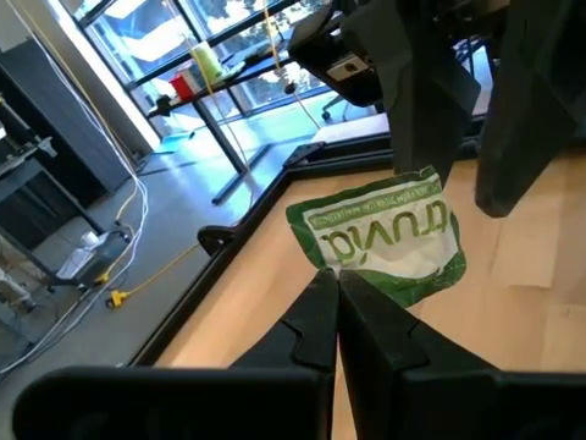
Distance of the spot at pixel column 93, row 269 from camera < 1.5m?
No.
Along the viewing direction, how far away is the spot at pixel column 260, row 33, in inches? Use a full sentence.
The camera is separated from the spot at pixel column 260, row 33 by 133.6in.
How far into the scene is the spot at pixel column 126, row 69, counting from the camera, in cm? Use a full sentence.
Measured from the camera, the spot at pixel column 126, row 69 is 440.8cm away.
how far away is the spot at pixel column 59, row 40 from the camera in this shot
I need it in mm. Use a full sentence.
Relative to the camera, the spot at pixel column 59, row 40 sits at a depth of 4031mm.
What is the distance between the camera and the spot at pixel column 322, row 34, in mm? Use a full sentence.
The distance between the lens and the spot at pixel column 322, row 34 is 180mm.
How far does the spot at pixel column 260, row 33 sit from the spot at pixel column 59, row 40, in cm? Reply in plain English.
Straight-line distance, the spot at pixel column 59, row 40 to the spot at pixel column 260, row 33: 224.0cm.
